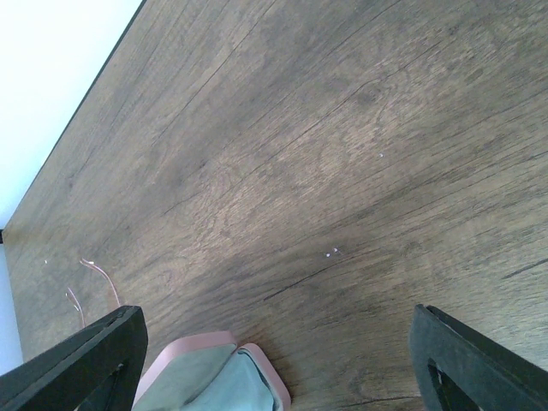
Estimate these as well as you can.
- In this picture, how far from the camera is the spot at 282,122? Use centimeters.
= 30.0
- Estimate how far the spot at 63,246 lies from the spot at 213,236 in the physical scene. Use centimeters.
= 38.2
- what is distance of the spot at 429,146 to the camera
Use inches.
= 8.9
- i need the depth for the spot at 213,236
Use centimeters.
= 35.4
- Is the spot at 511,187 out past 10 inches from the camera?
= nope
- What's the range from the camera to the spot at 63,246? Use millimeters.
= 581
